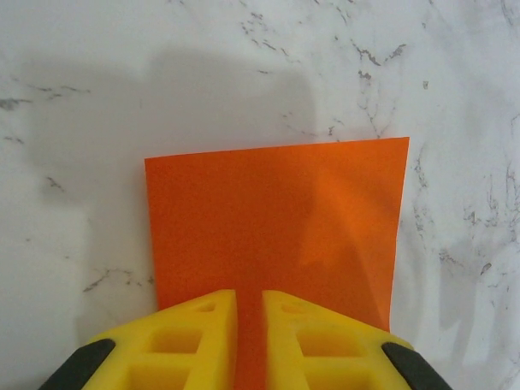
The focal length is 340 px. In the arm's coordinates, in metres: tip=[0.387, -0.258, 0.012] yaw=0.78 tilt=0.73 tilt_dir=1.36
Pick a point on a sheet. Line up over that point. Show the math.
Sheet: pixel (272, 214)
Going straight down, the gripper lands at: (247, 307)
Error right in the image ≈ 0.008 m
Error up in the image ≈ 0.026 m
Image right, in the arm's axes = (cos(yaw), sin(yaw)) = (cos(0.78), sin(0.78)) = (0.711, 0.703)
Image up, in the arm's axes = (-sin(yaw), cos(yaw)) = (-0.703, 0.711)
Move = error right * image right + error up * image up = 0.008 * (0.711, 0.703) + 0.026 * (-0.703, 0.711) = (-0.013, 0.024) m
Target = tip + move = (0.387, -0.258) + (-0.013, 0.024) = (0.374, -0.234) m
Length of the move = sqrt((-0.013)^2 + 0.024^2) = 0.027 m
Lined up to begin with (within 0.02 m)? 0.027 >= 0.02, so no
